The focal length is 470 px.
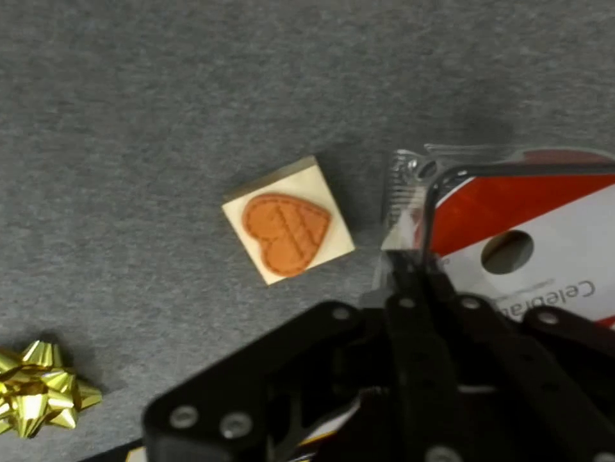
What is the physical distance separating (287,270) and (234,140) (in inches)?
2.79

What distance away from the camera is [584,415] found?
7.7 centimetres

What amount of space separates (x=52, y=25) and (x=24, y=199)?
0.088 m

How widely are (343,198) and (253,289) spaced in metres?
0.076

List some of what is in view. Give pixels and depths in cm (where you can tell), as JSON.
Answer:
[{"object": "gold bow", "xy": [32, 391], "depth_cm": 27.5}, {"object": "tray", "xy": [574, 168]}, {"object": "wooden stamp", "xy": [289, 221], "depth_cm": 23.1}]

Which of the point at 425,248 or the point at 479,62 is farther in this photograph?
the point at 479,62

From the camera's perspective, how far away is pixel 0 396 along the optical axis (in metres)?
0.274

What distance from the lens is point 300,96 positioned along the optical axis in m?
0.227

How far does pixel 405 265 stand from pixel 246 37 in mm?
130

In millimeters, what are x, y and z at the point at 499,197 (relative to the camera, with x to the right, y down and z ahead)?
(67, -12, 160)

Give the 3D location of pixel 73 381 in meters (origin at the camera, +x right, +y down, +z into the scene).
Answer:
(-0.137, 0.088, 0.283)

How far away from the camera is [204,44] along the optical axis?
0.705 ft

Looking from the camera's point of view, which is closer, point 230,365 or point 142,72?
point 230,365

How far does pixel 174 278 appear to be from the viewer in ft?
0.885

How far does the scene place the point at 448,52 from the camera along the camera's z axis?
220 millimetres

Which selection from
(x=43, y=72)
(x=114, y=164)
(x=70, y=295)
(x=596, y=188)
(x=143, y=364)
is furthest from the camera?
(x=143, y=364)

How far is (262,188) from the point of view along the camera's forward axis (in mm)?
229

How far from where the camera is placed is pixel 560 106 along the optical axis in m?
0.234
